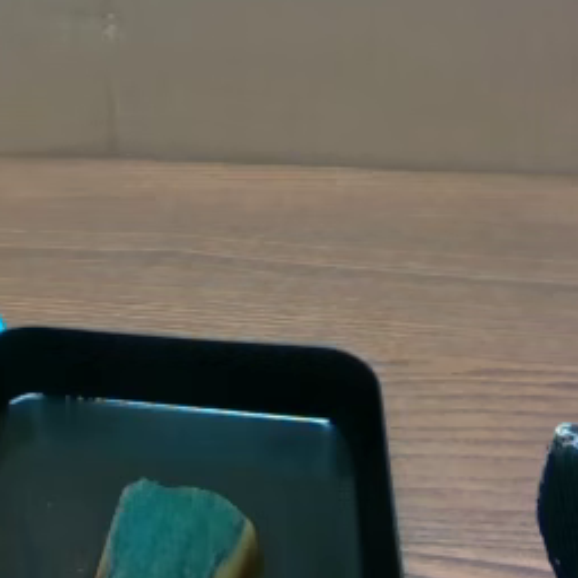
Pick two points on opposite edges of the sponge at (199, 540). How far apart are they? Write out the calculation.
True span ≈ 5.4 cm
Edge pixels: (107, 540), (256, 540)
Apparent span = 256 - 107 = 149 px
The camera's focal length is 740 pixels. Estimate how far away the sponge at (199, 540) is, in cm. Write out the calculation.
Depth = focal length * true span / apparent span = 740 * 5.4 / 149 = 26.8 cm
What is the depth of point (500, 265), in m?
0.483
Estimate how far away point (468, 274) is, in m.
0.475
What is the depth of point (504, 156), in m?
0.604
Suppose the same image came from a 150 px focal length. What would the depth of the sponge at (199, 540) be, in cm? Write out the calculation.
Depth = focal length * true span / apparent span = 150 * 5.4 / 149 = 5.4 cm
